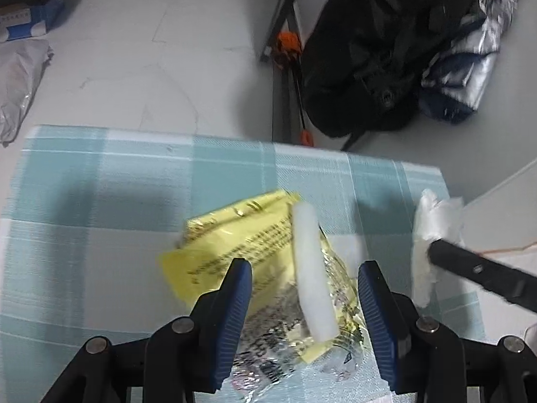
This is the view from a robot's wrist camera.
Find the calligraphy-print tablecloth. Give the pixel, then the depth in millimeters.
Calligraphy-print tablecloth not visible
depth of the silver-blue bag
About 297 mm
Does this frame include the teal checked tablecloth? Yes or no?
Yes
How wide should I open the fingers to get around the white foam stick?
About 20 mm
